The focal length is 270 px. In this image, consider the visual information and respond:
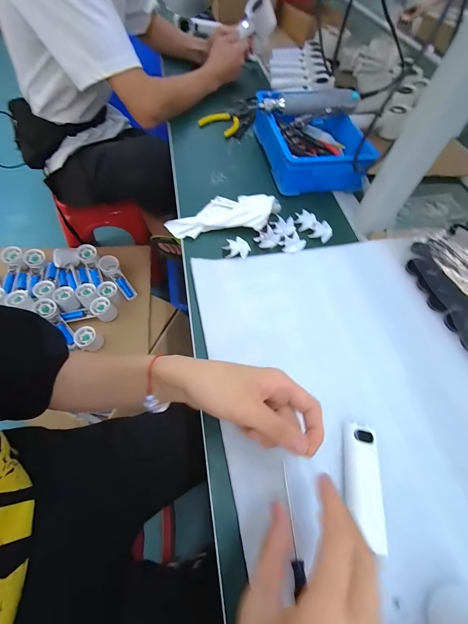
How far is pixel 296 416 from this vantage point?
0.24 meters

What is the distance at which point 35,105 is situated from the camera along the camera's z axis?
667 mm

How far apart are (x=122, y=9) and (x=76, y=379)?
86.9 cm

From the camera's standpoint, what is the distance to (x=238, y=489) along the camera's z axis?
26.0 cm

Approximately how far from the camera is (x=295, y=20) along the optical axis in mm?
920

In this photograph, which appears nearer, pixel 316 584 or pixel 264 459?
pixel 316 584

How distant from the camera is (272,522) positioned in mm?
194

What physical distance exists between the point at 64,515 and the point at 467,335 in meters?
0.59

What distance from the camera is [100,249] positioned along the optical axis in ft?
3.08

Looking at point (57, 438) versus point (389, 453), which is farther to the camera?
point (57, 438)

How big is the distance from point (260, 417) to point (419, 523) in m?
0.21

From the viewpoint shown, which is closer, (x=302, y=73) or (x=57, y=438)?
(x=57, y=438)

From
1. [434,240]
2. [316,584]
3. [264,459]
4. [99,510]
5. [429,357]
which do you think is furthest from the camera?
[434,240]

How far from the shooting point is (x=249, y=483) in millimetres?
266

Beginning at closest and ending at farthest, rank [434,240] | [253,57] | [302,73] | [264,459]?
[264,459], [434,240], [302,73], [253,57]

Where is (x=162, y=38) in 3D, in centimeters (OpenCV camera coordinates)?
(-19.0, -73.0, 71.9)

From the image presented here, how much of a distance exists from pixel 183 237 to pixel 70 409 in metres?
0.28

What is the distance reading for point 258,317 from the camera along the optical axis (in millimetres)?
390

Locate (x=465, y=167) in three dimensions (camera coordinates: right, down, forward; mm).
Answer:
(536, -335, 624)

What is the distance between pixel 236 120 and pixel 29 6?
1.407 ft

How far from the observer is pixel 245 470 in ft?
0.89

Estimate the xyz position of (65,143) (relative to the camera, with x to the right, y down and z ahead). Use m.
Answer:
(-0.442, -0.443, 0.708)

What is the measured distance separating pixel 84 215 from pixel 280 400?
0.93 m
